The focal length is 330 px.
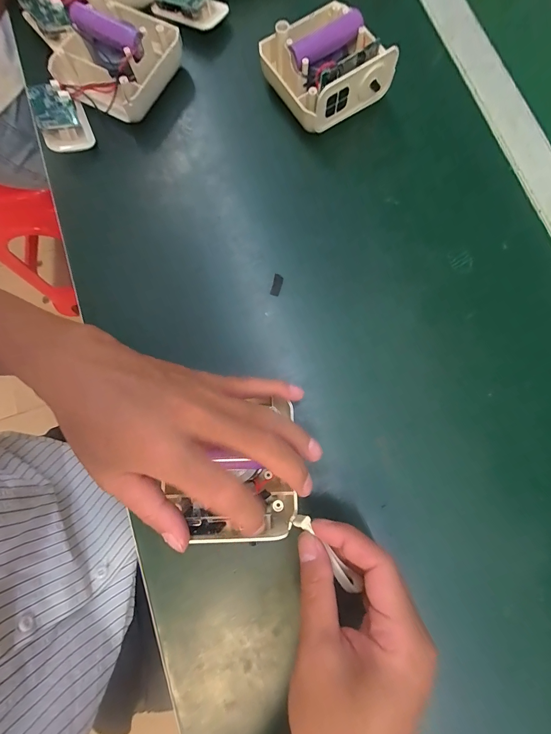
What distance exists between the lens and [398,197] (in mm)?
294

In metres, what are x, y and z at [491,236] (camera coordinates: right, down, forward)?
(0.188, -0.113, 0.287)

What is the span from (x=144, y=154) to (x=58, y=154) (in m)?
0.075

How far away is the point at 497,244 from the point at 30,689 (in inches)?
19.84

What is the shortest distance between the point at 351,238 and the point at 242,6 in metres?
0.288

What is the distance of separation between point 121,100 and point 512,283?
37.6 centimetres

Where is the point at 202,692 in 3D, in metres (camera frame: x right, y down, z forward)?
(-0.051, 0.229, 0.233)

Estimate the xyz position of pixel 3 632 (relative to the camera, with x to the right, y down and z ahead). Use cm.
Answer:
(-19.0, 18.5, 23.1)

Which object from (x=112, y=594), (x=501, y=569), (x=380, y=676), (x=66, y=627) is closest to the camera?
(x=380, y=676)

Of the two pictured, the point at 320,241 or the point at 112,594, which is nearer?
the point at 320,241

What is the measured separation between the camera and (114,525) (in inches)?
13.92

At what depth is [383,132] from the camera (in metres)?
0.301

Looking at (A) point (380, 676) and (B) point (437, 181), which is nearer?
(A) point (380, 676)

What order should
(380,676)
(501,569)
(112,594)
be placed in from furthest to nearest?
(112,594), (501,569), (380,676)

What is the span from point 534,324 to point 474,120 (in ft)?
0.653

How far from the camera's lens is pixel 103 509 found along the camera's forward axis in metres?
0.359

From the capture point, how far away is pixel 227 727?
0.223 m

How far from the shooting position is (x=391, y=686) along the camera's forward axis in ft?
0.495

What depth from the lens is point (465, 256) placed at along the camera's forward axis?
0.939 ft

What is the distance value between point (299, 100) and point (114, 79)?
0.557 ft

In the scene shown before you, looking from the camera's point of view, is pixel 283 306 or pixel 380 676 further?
pixel 283 306

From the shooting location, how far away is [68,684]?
0.837ft

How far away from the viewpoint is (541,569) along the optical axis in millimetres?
238
